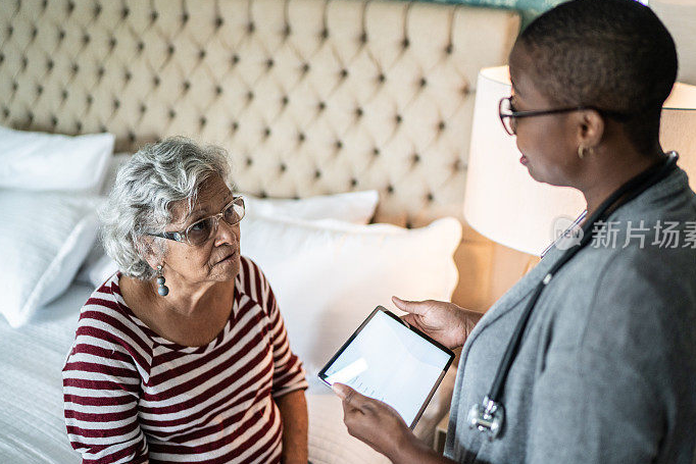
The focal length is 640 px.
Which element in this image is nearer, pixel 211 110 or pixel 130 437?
pixel 130 437

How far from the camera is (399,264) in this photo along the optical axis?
1894mm

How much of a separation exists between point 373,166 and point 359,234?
33 cm

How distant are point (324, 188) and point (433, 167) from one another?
1.39 feet

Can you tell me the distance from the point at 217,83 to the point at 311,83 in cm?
40

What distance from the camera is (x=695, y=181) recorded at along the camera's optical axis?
140 cm

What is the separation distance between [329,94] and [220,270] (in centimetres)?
106

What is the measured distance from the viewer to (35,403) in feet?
5.61

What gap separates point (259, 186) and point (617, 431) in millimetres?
1894

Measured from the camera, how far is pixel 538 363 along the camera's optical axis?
0.77 m

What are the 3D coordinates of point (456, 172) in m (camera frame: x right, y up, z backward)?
(0.36, 0.19, -2.09)

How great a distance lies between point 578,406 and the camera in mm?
686

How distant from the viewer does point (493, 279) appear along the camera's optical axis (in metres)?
2.14

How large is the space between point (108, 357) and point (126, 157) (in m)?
1.55

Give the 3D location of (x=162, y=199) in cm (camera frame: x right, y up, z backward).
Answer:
(-36, 6, -126)

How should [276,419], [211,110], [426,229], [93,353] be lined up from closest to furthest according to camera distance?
[93,353] < [276,419] < [426,229] < [211,110]

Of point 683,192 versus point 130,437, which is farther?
point 130,437

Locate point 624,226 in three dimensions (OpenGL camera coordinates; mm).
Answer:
(334, 6, -764)

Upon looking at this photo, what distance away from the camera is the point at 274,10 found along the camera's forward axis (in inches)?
86.8

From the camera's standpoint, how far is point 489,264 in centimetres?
212

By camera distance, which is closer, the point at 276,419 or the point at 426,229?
the point at 276,419

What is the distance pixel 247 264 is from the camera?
1557 mm

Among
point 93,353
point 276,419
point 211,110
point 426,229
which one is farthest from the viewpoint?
point 211,110
